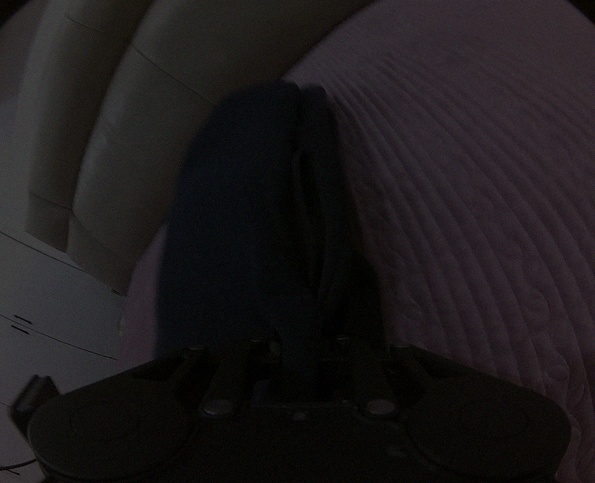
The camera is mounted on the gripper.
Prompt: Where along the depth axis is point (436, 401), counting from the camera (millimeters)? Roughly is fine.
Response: 53

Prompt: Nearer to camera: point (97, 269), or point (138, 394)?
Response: point (138, 394)

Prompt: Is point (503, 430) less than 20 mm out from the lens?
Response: No.

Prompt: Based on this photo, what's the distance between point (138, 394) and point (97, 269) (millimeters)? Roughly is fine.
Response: 1041

